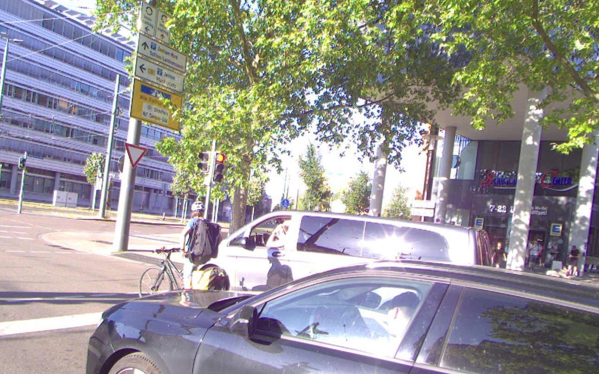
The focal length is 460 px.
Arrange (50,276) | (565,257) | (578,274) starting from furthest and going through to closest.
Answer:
(565,257), (578,274), (50,276)

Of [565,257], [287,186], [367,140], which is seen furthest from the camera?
[287,186]

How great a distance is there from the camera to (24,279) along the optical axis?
309 inches

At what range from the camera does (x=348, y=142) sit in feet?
59.3

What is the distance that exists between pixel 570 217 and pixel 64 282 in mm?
31965

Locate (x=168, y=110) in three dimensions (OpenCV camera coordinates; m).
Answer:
(-4.45, -2.47, 15.42)

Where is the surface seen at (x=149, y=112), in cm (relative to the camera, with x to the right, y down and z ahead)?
(-489, -232, 1479)

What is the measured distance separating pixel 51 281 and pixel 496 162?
3933 centimetres

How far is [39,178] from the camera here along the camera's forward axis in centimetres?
6123

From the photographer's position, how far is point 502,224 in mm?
39409

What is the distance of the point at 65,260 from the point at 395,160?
1406 cm

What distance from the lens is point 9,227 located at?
59.0ft

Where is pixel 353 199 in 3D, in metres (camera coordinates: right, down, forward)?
(5.24, 1.21, 45.37)

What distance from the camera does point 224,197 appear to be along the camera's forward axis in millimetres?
15719

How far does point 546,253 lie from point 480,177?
9.20 metres

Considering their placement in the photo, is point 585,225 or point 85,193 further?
point 85,193

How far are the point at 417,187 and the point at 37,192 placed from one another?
5081 centimetres

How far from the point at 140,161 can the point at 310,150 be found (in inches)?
979

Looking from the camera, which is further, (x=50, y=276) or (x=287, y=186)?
(x=287, y=186)

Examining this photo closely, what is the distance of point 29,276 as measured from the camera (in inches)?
328

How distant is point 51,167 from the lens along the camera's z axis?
2412 inches

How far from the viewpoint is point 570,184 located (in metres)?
32.3

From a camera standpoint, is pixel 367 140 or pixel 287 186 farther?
pixel 287 186
